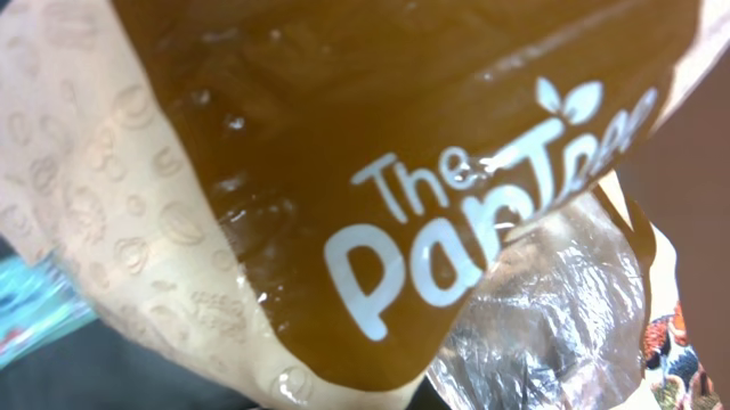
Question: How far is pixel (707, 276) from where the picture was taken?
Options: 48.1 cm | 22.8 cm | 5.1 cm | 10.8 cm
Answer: 48.1 cm

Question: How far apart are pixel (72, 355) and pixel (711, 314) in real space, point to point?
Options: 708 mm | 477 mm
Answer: 708 mm

